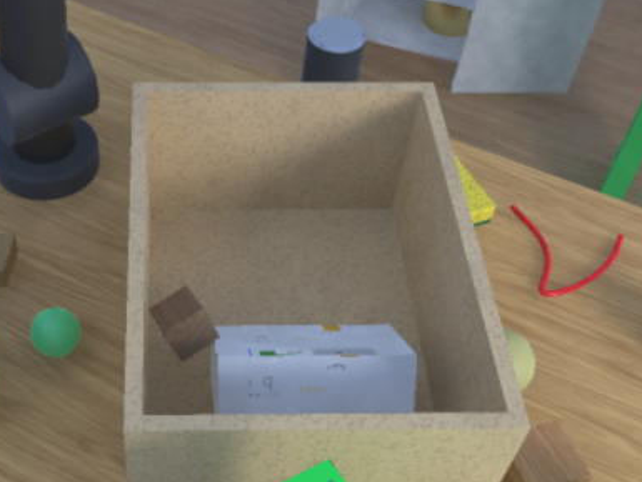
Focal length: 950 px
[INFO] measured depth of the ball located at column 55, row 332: 88 cm
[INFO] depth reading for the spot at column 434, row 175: 94 cm
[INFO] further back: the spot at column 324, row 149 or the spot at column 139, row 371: the spot at column 324, row 149
